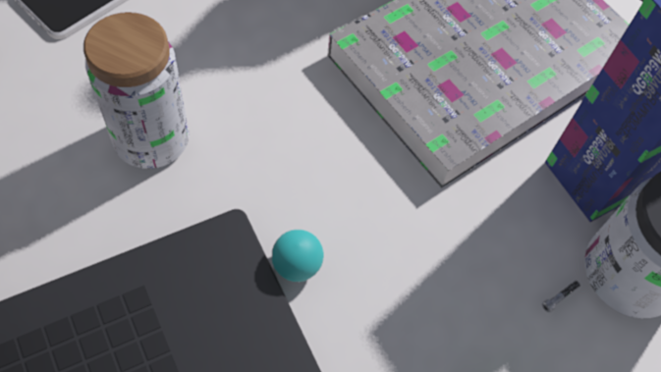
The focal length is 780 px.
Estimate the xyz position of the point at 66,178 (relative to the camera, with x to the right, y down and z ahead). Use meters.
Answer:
(-0.211, -0.006, 0.629)

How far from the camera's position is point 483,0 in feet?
2.307

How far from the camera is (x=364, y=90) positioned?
678 millimetres

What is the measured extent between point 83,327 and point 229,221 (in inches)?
5.12

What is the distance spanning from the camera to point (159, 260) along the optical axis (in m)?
0.589

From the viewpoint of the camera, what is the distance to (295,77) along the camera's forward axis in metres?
0.689

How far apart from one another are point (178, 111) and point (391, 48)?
0.196 metres

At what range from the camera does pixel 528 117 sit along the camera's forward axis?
2.121 feet

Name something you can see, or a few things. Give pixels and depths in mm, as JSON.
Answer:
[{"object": "book", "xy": [479, 54], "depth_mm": 674}]

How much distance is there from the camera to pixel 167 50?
1.769 feet

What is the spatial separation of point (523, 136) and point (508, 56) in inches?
2.83

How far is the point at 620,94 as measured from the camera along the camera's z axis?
536 mm

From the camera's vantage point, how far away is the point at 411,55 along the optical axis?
2.195 feet

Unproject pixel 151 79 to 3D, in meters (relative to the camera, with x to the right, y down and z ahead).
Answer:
(-0.123, -0.074, 0.537)
